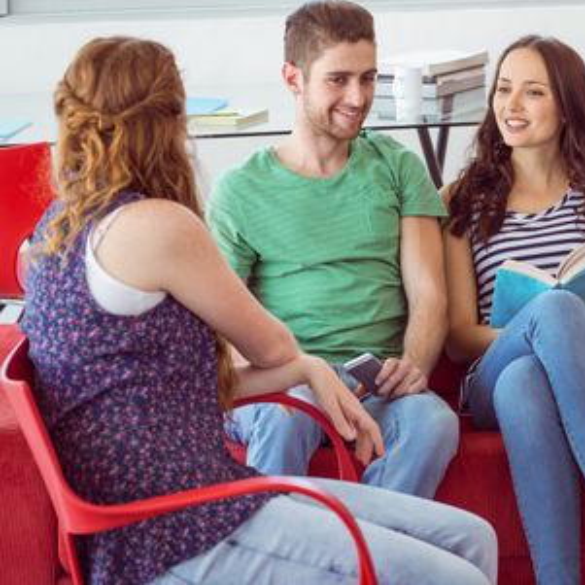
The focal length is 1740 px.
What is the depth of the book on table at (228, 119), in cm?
393.8
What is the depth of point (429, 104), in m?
4.13
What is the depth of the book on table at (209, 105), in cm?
410.2
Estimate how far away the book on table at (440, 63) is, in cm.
419.9
